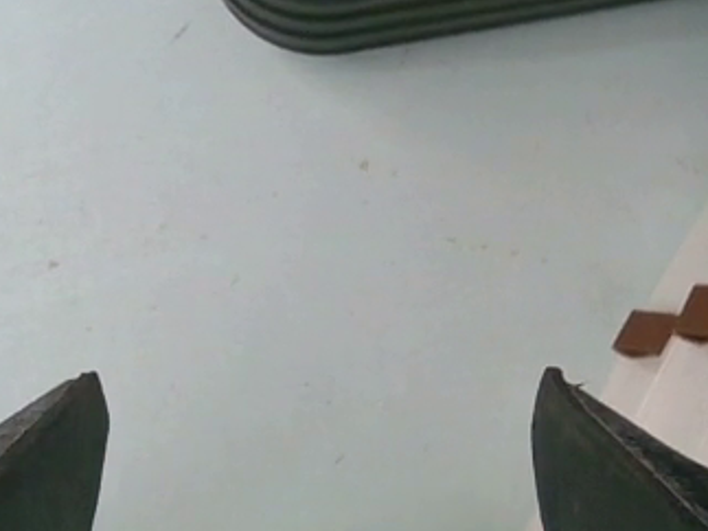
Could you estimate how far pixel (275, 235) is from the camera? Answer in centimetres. about 46.8 cm
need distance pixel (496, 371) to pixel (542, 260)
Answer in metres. about 0.060 m
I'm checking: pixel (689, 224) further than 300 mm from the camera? yes
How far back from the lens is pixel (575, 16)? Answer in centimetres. about 49.2 cm
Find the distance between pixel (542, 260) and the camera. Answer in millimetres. about 471 mm
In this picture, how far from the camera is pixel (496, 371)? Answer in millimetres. about 462 mm
